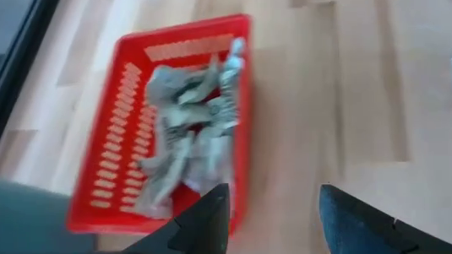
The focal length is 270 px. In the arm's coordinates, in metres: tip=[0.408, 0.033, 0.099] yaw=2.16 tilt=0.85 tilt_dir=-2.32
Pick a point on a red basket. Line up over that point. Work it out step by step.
Red basket: at (179, 45)
Going straight down, the gripper lands at: (298, 234)
Gap right in the picture ≈ -0.079 m
Gap up in the picture ≈ 0.139 m
Picture right, in the arm's axes = (cos(yaw), sin(yaw)) = (cos(2.16), sin(2.16)) = (-0.556, 0.831)
Picture up, in the arm's axes = (-sin(yaw), cos(yaw)) = (-0.831, -0.556)
Move = gap right × picture right + gap up × picture up = -0.079 × (-0.556, 0.831) + 0.139 × (-0.831, -0.556) = (-0.072, -0.143) m
Target = tip + move = (0.408, 0.033) + (-0.072, -0.143) = (0.336, -0.110) m
Length of the move = √((-0.072)² + (-0.143)²) = 0.160 m
Lined up to begin with (within 0.02 m)? 0.160 ≥ 0.02, so no
